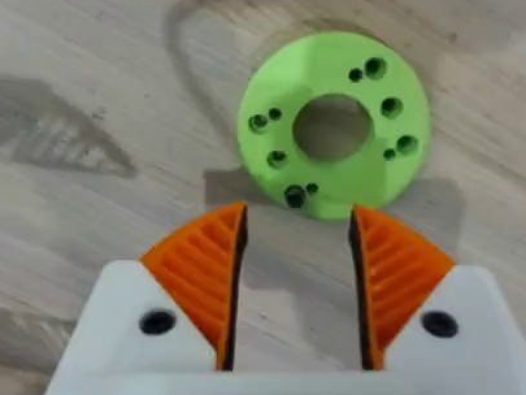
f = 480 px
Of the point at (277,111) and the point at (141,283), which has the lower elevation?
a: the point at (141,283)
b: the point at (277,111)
b
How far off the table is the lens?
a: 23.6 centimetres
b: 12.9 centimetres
a
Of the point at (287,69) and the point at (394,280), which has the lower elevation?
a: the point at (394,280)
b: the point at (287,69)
b
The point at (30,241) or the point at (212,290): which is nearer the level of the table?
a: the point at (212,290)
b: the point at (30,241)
b
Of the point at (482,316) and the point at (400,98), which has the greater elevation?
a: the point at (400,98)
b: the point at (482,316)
b
